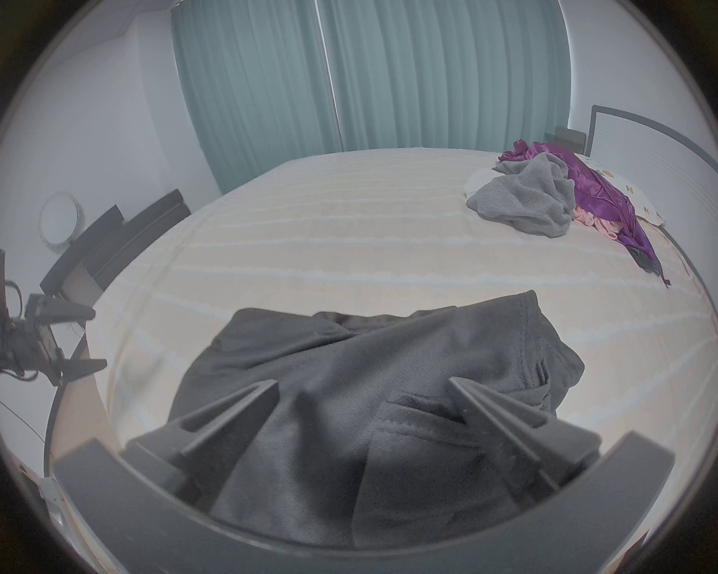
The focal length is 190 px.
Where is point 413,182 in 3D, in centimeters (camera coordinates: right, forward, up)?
(13.5, 43.4, 25.9)

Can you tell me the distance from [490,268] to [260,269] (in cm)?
29.4

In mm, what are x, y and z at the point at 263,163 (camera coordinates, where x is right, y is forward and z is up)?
(-913, 1551, 1190)

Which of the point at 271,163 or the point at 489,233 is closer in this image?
the point at 489,233

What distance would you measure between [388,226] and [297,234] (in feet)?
0.488

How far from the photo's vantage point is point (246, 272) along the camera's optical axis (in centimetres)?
25.5

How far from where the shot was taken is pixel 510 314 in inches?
5.12

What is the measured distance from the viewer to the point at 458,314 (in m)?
0.132

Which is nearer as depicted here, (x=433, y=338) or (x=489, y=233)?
(x=433, y=338)

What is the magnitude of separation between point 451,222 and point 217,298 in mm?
358

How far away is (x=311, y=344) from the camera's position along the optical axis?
134mm

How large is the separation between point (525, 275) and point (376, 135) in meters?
1.491

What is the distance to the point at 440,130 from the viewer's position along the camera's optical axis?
1.052 metres

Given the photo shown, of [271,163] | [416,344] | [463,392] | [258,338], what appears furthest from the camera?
[271,163]

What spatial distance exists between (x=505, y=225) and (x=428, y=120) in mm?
1319

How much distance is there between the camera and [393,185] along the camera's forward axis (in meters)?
0.430

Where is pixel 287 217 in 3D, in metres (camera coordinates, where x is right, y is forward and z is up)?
(-0.147, 0.371, 0.143)

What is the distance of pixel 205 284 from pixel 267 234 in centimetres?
14.1

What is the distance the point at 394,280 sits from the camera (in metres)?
0.204

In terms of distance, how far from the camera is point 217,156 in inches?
61.03

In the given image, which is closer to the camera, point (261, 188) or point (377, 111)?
point (261, 188)

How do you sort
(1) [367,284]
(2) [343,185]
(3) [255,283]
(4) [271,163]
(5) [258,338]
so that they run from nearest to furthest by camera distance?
(5) [258,338], (1) [367,284], (3) [255,283], (2) [343,185], (4) [271,163]

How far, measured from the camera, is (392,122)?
1095 millimetres
